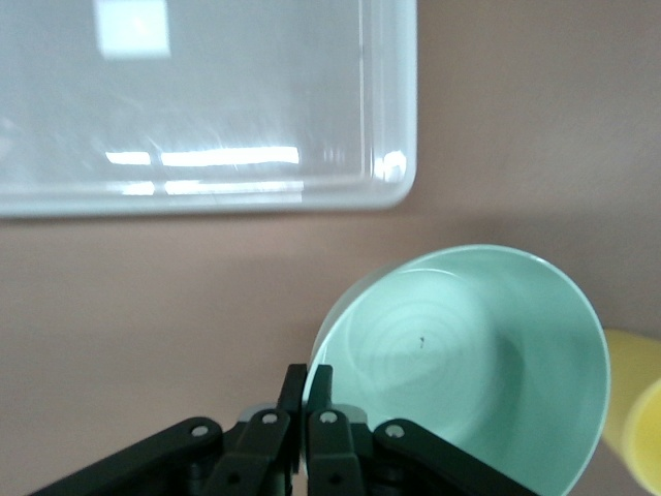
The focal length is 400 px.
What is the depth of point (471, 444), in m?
0.19
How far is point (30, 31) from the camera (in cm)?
25.9
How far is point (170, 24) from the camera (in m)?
0.26
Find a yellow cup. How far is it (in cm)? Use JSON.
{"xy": [632, 431], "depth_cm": 19.7}
